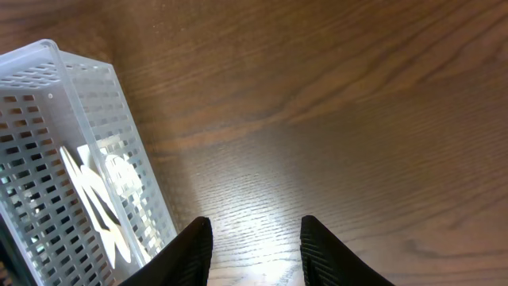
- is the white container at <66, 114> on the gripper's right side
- No
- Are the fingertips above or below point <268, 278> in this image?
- Above
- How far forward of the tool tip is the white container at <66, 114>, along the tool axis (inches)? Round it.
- Roughly 9 inches
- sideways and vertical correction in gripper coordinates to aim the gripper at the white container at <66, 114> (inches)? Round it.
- 9 inches to the left and 1 inch down
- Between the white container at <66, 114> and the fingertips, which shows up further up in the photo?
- The white container at <66, 114>
